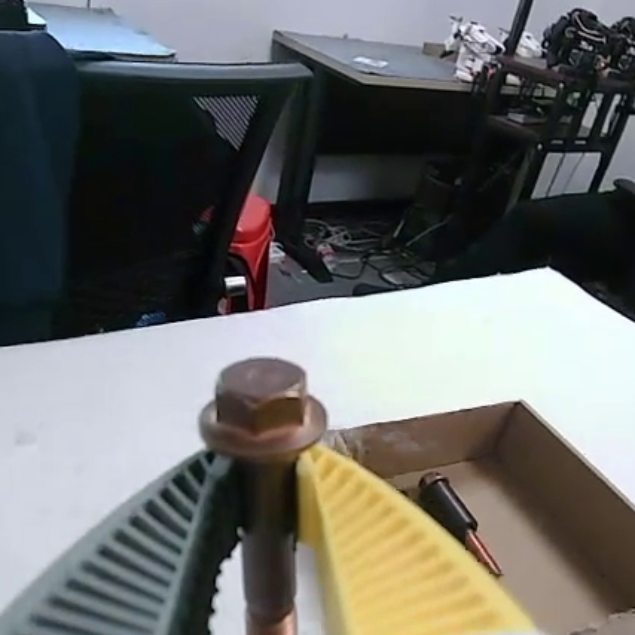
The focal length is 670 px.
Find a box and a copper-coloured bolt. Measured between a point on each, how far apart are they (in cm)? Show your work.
Box: pixel (601, 580), depth: about 39.0 cm
Copper-coloured bolt: pixel (260, 420), depth: about 10.9 cm
Gap across the image: about 22.6 cm
Depth gap = 39.0 - 10.9 = 28.1 cm
Straight-line distance = sqrt(gap across the image^2 + depth gap^2) = sqrt(22.6^2 + 28.1^2) = 36.1 cm
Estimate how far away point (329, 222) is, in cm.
264.4
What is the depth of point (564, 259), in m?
1.773
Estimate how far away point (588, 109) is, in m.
2.064
